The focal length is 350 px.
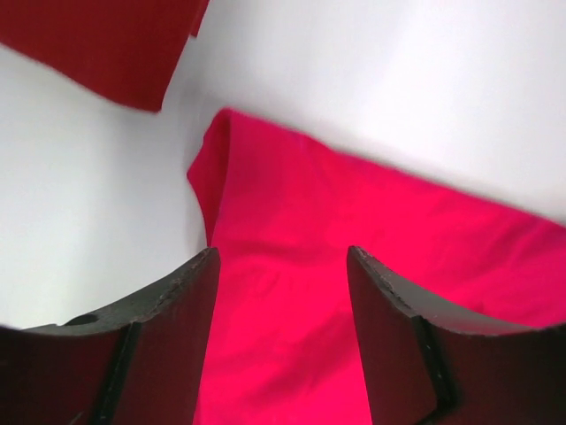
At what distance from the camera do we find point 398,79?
0.715 feet

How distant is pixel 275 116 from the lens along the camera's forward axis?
0.204 m

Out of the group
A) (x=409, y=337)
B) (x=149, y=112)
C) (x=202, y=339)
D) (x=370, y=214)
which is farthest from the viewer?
(x=370, y=214)

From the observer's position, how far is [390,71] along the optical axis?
0.708 ft

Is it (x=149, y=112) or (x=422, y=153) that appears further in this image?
(x=422, y=153)

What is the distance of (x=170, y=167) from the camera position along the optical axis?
0.645 ft

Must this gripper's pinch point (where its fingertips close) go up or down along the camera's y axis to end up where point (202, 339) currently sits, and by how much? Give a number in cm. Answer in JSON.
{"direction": "down", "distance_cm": 2.7}

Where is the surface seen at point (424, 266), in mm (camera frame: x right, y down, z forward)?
(98, 37, 239)

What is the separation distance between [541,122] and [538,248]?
0.095m

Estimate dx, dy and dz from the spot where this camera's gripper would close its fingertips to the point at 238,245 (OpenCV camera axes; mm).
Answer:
(-26, 1, 57)

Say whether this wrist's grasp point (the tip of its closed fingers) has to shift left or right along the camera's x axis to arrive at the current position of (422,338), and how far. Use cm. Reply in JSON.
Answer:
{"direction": "right", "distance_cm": 3.0}

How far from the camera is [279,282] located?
8.50 inches

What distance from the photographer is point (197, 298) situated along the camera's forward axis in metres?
0.113

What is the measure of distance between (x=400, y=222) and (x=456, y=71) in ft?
0.354

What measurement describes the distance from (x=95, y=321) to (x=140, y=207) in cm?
13.4

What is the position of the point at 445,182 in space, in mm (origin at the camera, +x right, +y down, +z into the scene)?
(113, -22, 238)

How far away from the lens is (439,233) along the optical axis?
238mm

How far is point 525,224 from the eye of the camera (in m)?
0.253

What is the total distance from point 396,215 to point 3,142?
0.757ft

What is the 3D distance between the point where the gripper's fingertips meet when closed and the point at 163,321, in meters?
0.073

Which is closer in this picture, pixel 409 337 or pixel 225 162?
pixel 409 337

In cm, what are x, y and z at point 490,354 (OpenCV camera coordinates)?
(2.9, 1.9, 4.7)

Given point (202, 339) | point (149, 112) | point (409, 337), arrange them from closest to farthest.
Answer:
point (409, 337), point (202, 339), point (149, 112)

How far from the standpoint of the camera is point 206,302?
0.125 m

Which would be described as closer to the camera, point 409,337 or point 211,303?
point 409,337

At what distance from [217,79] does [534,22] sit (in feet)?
0.725
